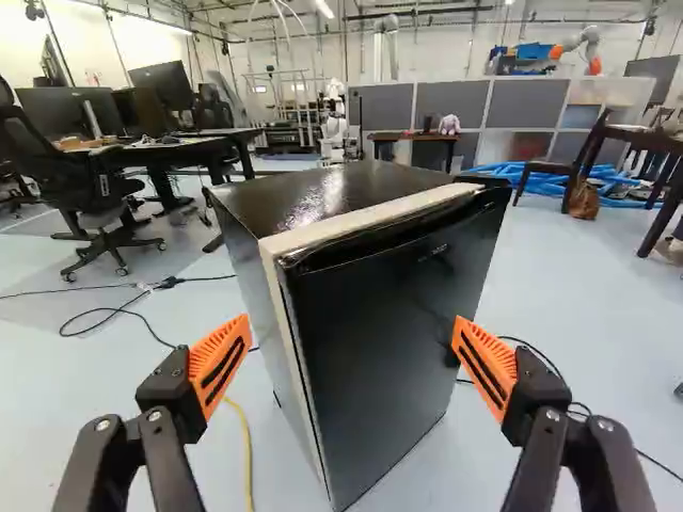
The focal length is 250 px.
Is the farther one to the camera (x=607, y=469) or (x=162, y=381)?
(x=162, y=381)

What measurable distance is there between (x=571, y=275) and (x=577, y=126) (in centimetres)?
252.0

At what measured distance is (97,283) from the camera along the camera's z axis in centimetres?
165.0

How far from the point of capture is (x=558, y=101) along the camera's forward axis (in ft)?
9.388

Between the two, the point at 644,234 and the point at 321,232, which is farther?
the point at 644,234

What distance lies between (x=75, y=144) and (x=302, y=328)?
2236mm

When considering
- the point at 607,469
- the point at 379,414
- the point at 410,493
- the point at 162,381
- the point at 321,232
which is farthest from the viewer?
the point at 410,493

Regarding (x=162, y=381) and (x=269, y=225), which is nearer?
(x=162, y=381)

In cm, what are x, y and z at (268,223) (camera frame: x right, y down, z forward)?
(-11.9, -6.3, 35.7)

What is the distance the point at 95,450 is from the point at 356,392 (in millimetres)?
406

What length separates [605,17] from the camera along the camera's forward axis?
5307 millimetres

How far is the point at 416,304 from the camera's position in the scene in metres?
0.445

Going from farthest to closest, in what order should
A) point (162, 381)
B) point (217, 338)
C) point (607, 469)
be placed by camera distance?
point (217, 338) > point (162, 381) > point (607, 469)

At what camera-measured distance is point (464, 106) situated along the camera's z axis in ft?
10.000

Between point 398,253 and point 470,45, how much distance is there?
830.9 centimetres

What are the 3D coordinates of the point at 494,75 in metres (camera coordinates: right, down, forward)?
(1.616, -2.213, 2.857)

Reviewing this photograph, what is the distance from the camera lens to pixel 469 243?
1.547 feet

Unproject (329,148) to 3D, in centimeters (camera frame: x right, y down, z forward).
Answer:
(-27.4, -137.3, 291.1)

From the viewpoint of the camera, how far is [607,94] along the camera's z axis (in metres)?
2.732

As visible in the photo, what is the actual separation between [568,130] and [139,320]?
4.505 meters

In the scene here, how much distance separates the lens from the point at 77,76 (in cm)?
370.2

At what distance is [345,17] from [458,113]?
15.966ft

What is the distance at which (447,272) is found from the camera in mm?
467
